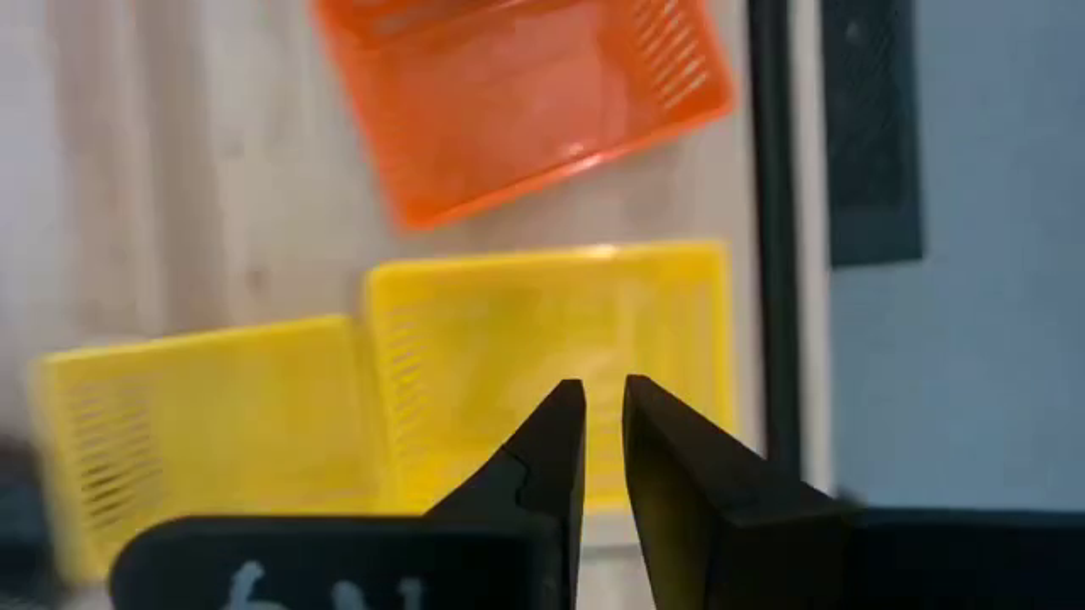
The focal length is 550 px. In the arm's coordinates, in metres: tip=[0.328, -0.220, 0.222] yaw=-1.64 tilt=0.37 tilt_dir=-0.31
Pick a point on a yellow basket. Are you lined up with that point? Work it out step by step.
Yellow basket: at (543, 363)
Going straight down, the gripper lands at: (537, 338)
Gap right in the picture ≈ 0.003 m
Gap up in the picture ≈ -0.015 m
Picture right, in the arm's axes = (cos(yaw), sin(yaw)) = (cos(-1.64), sin(-1.64)) = (-0.069, -0.998)
Picture up, in the arm's axes = (-sin(yaw), cos(yaw)) = (0.998, -0.069)
Move = gap right × picture right + gap up × picture up = 0.003 × (-0.069, -0.998) + (-0.015) × (0.998, -0.069) = (-0.015, -0.002) m
Target = tip + move = (0.328, -0.220) + (-0.015, -0.002) = (0.313, -0.222) m
Distance to move = √((-0.015)² + (-0.002)²) = 0.015 m
Lined up (within 0.02 m)? 0.015 < 0.02, so yes
